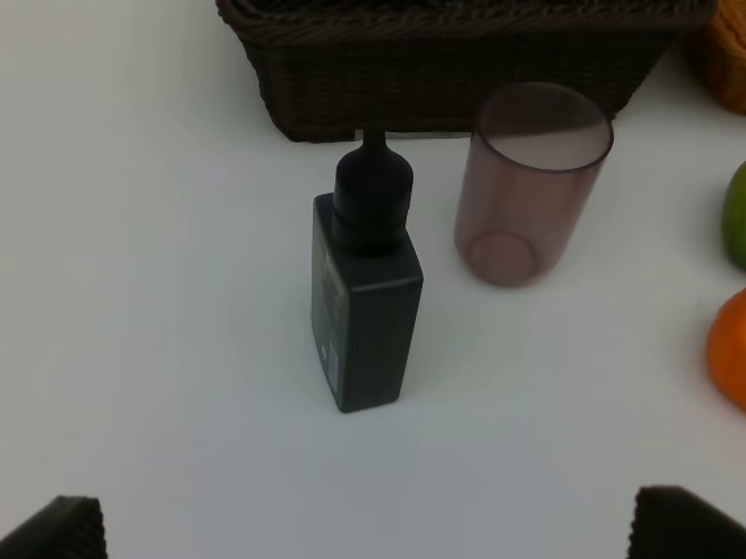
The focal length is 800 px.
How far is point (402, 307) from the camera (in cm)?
34.7
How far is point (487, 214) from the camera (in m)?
0.423
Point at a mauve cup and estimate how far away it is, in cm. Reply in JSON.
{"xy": [542, 142], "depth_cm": 41.4}
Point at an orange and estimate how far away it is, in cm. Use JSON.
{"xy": [736, 331], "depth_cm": 40.4}
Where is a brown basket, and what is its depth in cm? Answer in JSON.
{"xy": [345, 66], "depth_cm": 46.7}
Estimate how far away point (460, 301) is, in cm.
46.0
